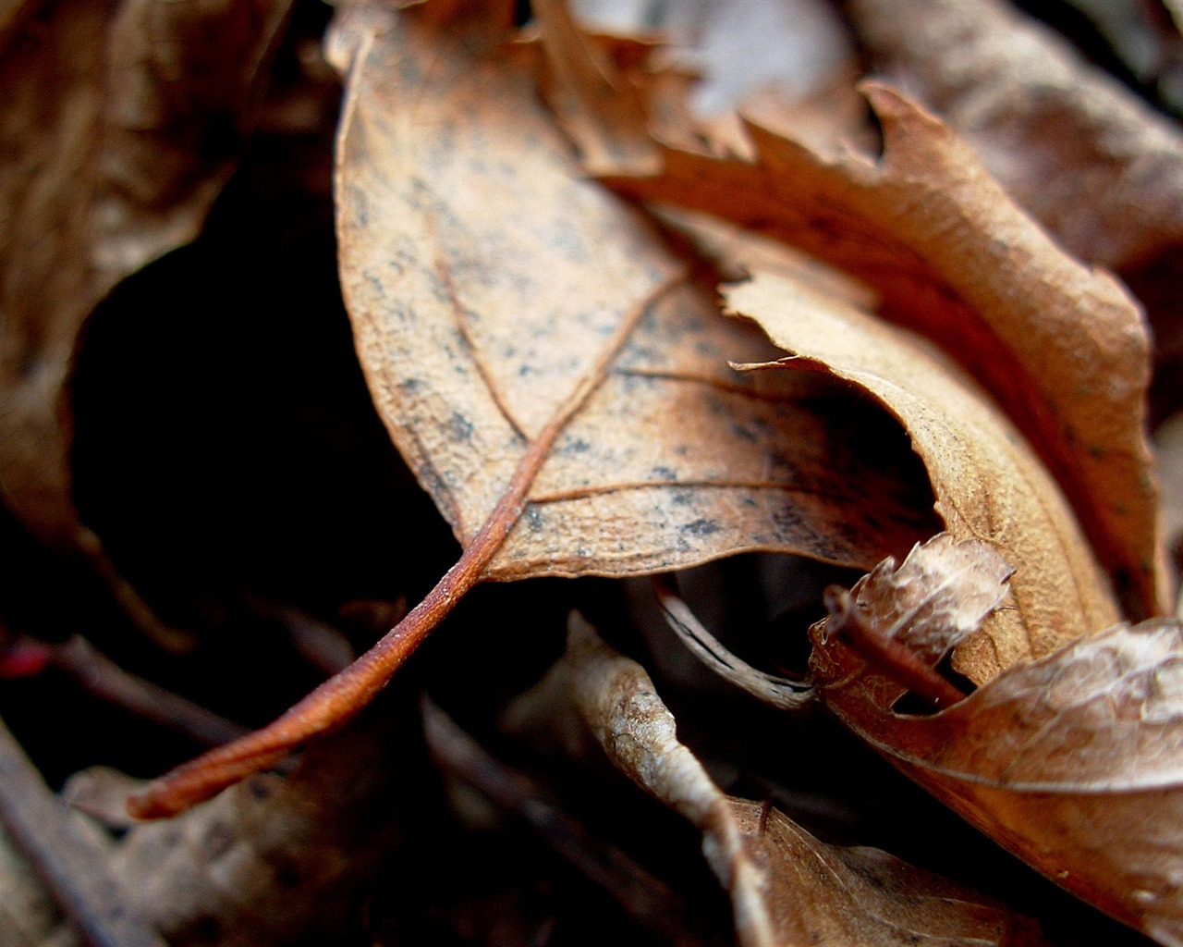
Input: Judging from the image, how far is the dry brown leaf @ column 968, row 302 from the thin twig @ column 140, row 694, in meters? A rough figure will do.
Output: 0.05 meters.
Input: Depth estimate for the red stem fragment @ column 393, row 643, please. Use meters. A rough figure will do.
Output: 0.05 meters.
